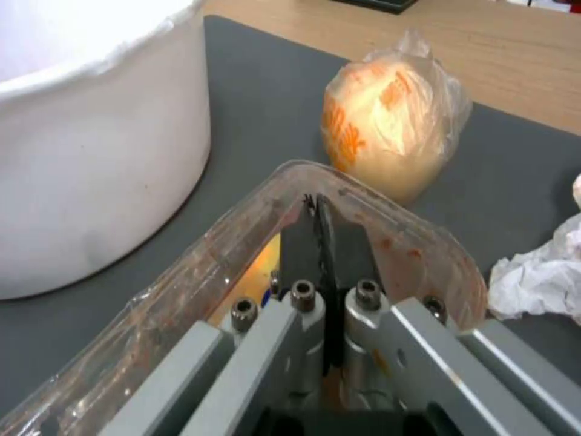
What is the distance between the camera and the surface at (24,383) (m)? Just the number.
0.145

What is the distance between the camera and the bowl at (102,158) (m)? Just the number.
0.141

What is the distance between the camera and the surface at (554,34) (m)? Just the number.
0.344

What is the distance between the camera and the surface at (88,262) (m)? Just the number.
0.166

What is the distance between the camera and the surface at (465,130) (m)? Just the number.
0.237

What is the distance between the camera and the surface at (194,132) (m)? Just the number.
0.195

